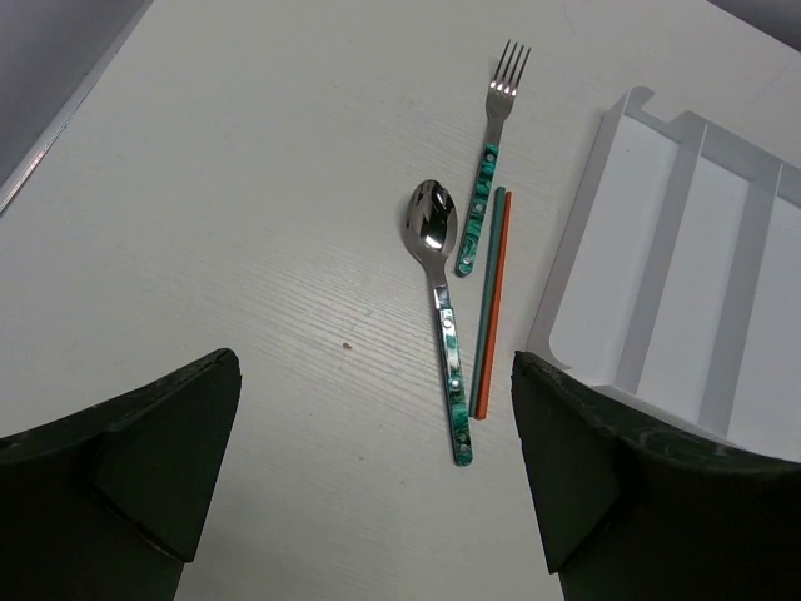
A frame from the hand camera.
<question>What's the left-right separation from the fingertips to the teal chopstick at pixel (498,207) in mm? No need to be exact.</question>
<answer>right by 93 mm</answer>
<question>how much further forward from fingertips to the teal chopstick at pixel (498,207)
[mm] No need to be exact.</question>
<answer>239 mm</answer>
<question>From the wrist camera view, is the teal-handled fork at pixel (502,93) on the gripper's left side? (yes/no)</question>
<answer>no</answer>
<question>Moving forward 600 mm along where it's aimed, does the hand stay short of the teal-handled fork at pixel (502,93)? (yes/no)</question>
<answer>no</answer>
